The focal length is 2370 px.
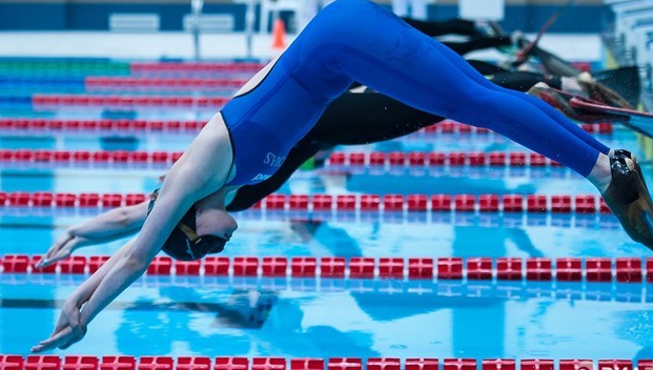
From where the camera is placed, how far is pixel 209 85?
72.4 feet

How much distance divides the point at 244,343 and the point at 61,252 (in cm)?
74

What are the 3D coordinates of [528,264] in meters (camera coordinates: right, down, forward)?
(0.81, 0.32, 9.50)

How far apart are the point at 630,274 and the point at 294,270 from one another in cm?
134

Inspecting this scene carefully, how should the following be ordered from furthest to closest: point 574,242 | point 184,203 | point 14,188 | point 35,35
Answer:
point 35,35 > point 14,188 > point 574,242 > point 184,203

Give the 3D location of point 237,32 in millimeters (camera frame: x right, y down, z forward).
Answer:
(-1358, -2324, 36042)

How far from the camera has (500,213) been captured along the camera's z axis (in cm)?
1178

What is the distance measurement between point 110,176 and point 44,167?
30.6 inches

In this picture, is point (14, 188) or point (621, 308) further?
point (14, 188)

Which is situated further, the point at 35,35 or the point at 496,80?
the point at 35,35

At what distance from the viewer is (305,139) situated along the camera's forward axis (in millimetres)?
8686

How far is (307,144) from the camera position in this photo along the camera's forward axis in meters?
8.78

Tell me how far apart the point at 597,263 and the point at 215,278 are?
1531 mm

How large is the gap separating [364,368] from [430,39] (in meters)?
1.31

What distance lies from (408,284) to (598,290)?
766mm

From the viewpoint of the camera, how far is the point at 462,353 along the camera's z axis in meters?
7.52

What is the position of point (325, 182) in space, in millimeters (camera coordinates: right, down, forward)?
(-6, -15, 13326)

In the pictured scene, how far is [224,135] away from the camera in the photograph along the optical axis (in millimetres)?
6315

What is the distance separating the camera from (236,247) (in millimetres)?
10494

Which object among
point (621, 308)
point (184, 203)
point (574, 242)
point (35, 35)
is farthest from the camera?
point (35, 35)

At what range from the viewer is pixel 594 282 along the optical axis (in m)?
9.27

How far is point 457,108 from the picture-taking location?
6205mm

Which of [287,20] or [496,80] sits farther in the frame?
[287,20]
